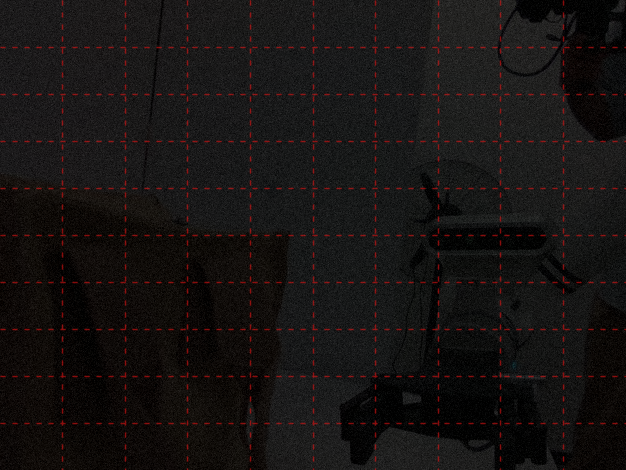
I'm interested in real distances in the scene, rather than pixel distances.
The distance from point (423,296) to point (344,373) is 140.5 cm.
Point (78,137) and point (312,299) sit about 40.1 cm from each other.
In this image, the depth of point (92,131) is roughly 79.5 cm.
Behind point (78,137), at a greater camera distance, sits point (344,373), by 13.9 cm.
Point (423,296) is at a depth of 225.6 cm.
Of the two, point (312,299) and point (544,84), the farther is point (544,84).
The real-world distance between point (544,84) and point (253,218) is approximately 150.2 cm.
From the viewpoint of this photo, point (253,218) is 92.6 cm away.
